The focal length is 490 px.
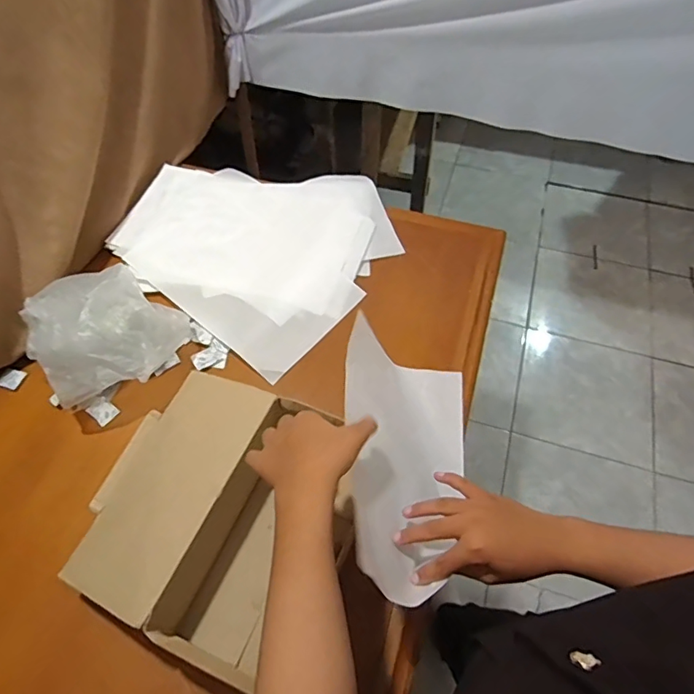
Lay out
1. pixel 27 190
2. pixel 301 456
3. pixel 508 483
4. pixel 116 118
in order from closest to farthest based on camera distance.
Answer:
1. pixel 301 456
2. pixel 27 190
3. pixel 116 118
4. pixel 508 483

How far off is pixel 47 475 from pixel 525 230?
1857 mm

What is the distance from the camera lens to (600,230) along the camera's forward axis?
1950 millimetres

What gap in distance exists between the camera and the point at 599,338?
161.7cm

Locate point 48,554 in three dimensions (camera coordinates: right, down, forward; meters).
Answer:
(-0.364, 0.254, 0.600)

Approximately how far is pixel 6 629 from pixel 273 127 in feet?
5.793

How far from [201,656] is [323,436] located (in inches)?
11.02

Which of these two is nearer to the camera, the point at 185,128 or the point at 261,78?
the point at 185,128

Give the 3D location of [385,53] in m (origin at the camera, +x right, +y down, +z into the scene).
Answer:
(0.082, -0.627, 1.052)

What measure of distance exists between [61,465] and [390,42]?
99.9 centimetres

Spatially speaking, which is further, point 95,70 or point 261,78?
point 261,78

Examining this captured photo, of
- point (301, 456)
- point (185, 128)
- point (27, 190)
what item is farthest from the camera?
point (185, 128)

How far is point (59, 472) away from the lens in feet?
2.150

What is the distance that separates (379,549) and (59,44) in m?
0.769

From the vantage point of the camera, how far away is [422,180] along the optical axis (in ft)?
5.614

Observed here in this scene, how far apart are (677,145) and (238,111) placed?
0.973 meters

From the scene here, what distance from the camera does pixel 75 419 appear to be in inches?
26.74

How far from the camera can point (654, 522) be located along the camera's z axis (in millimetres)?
1295

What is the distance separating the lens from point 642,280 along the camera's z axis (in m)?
1.772

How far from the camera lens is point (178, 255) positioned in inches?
32.38

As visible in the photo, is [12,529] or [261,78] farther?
[261,78]

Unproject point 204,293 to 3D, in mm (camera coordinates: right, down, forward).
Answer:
(-225, -85, 776)

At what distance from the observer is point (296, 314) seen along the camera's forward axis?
0.752m
